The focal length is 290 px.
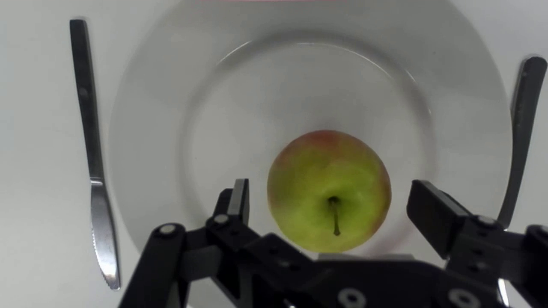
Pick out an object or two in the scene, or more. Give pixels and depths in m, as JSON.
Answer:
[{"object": "fork handle", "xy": [524, 128], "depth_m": 0.207}, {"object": "knife", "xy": [87, 107], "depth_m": 0.210}, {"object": "white plate", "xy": [227, 128], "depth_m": 0.208}]

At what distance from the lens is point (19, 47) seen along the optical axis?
205 millimetres

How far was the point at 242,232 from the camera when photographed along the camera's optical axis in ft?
0.35

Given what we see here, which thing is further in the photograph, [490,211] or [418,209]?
[490,211]

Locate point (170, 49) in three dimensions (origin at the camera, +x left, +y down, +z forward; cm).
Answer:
(6.7, -7.0, 19.7)

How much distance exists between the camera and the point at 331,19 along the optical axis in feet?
0.63

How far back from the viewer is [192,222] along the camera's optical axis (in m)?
0.22

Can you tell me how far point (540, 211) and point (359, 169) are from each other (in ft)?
0.59

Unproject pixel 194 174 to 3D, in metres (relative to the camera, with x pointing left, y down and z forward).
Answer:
(0.055, 0.016, 0.215)

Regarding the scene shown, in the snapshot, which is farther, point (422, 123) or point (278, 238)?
point (422, 123)

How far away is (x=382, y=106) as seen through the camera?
202 millimetres

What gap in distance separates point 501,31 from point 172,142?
0.24 m

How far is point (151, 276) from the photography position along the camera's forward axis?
8.4 cm

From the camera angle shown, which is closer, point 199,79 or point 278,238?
point 278,238

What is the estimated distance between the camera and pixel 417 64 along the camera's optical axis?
197mm

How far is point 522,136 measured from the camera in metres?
0.21

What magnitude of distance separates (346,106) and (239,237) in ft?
0.44

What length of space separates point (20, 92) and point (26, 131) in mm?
28
